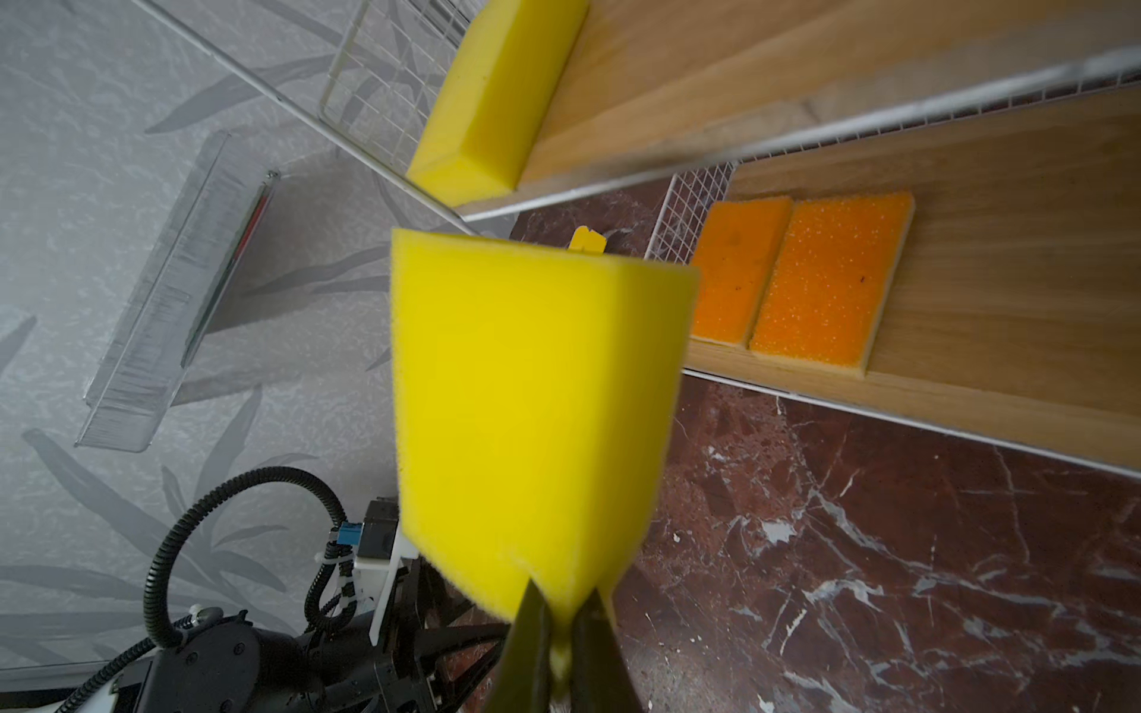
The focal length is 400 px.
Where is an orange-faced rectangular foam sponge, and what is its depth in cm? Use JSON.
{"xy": [822, 308], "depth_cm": 27.6}
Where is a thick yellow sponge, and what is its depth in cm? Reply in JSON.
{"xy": [541, 337], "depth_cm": 7.5}
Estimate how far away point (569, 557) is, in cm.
7.8
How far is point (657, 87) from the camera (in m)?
0.116
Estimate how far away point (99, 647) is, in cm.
58.4
